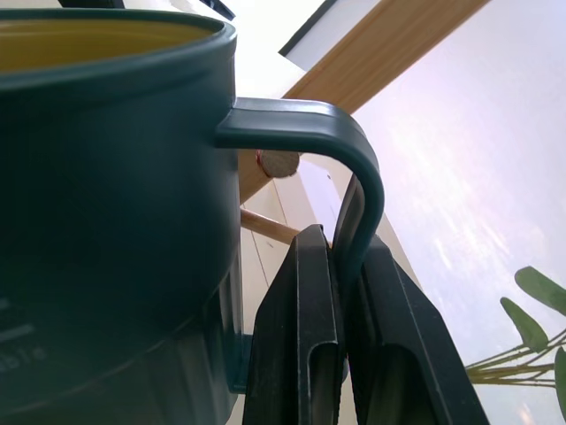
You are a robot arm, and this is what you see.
Operator: depth of pixel column 340, row 299
(Unit: metres) Tell me briefly.
Robot: The depth is 0.072 metres.
Operator: depth of pixel column 300, row 239
(Unit: metres) Tell me briefly.
Robot: The depth is 0.080 metres.
Operator: depth of pixel column 325, row 267
(Unit: metres) Tell me briefly.
Robot: The depth is 0.071 metres.
Operator: depth of pixel column 433, row 312
(Unit: metres) Tell me briefly.
Robot: The depth is 0.063 metres.
